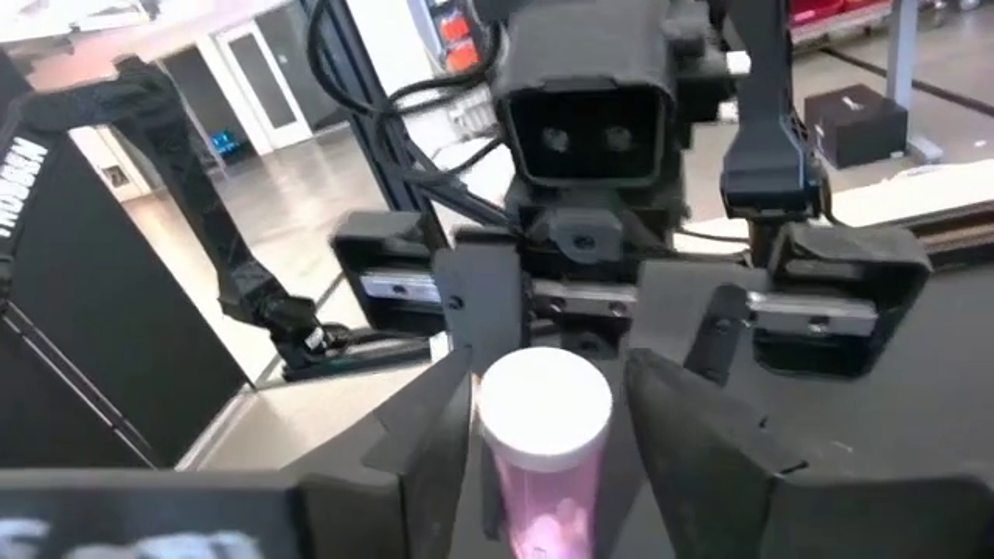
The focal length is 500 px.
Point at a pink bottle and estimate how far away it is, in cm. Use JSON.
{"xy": [547, 402], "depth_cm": 10.1}
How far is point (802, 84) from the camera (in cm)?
335.2
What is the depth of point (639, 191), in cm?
16.4
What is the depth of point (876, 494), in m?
0.043
